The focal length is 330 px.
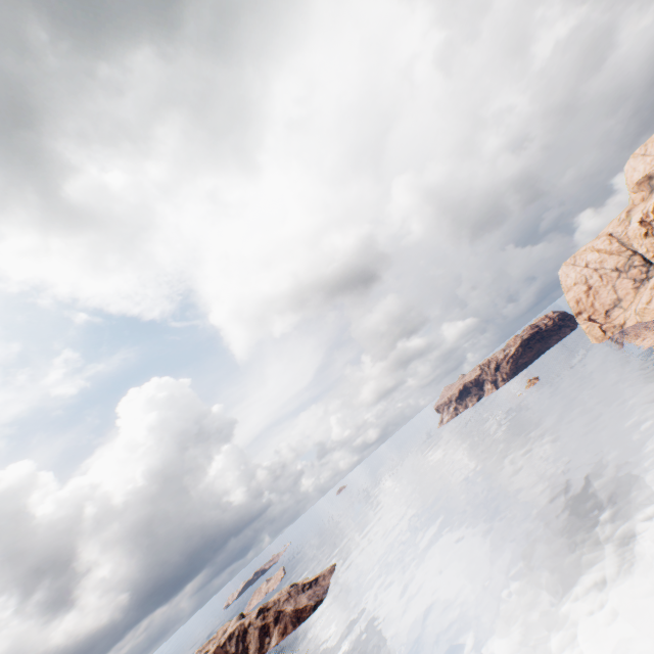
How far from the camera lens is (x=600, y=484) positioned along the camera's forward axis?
164ft

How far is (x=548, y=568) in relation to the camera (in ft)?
143

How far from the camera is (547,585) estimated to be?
4131 centimetres

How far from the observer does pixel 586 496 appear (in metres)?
50.3

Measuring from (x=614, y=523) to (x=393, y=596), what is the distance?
46223mm

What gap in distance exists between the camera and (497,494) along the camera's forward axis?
7281 cm

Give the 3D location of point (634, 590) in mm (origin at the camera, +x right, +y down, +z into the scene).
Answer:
(30813, 26404, 32812)

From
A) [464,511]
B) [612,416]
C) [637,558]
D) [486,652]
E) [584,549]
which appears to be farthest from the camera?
[464,511]

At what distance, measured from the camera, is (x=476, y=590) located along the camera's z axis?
165 feet

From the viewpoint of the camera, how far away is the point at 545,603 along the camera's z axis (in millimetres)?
39219

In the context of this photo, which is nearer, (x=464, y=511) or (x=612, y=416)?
(x=612, y=416)

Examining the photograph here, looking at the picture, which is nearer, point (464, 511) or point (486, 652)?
point (486, 652)

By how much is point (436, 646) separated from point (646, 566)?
29677 mm

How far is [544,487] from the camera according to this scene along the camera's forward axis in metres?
60.8

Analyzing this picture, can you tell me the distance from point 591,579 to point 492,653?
14.5m

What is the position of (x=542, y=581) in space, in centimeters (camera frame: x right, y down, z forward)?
(2785, 3301, 4234)

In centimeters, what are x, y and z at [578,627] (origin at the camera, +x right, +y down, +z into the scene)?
(2593, 3097, 3366)

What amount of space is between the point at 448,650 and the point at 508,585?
39.1 feet

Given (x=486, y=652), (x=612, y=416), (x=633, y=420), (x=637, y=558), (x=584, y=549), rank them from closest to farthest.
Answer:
(x=637, y=558), (x=486, y=652), (x=584, y=549), (x=633, y=420), (x=612, y=416)

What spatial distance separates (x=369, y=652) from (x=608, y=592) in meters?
42.9

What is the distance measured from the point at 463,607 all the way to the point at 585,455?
113ft

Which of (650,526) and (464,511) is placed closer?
(650,526)

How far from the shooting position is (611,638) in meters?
30.6
